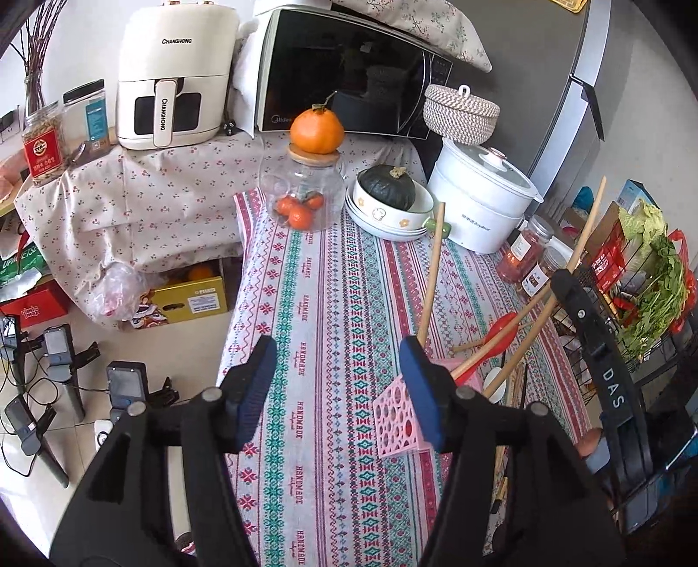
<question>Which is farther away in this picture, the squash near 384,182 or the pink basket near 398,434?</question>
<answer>the squash</answer>
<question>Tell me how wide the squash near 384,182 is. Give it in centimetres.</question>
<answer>10.1 cm</answer>
